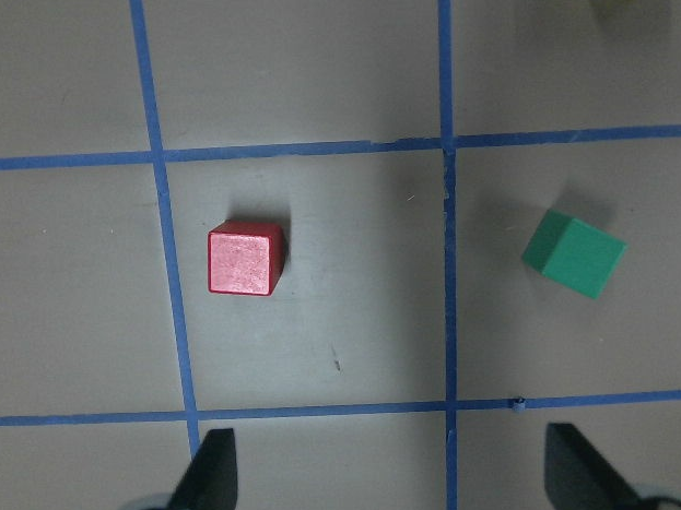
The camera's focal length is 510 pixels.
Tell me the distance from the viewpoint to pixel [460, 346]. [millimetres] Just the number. 454
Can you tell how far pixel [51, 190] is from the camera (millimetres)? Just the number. 428
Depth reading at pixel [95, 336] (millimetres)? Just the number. 458
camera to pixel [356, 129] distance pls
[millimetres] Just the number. 412
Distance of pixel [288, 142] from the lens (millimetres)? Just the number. 416
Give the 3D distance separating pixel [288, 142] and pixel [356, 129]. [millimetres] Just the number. 57
